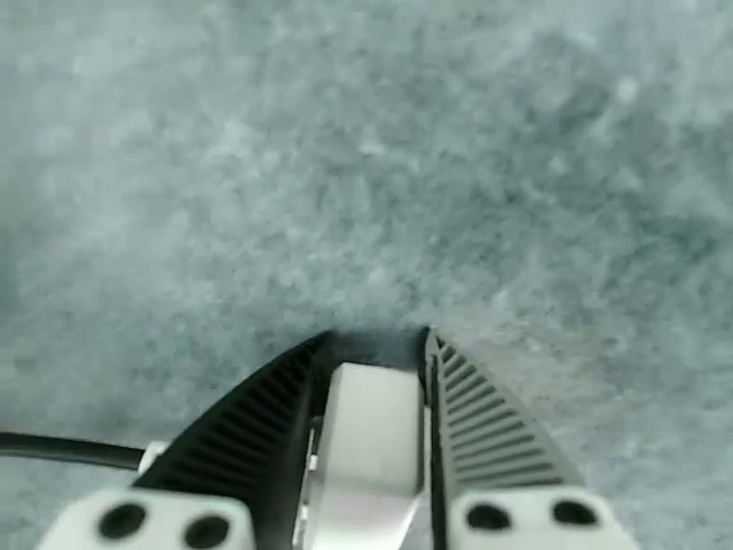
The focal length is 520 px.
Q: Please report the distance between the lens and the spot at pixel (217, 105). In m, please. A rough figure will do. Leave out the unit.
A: 0.09
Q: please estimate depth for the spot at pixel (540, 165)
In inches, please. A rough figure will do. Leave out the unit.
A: 4
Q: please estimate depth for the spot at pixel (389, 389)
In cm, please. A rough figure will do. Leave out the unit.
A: 11
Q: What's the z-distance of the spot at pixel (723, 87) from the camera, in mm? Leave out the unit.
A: 94
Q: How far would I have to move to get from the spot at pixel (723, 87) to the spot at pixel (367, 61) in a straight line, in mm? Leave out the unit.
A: 65
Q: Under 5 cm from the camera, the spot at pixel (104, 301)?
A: No.
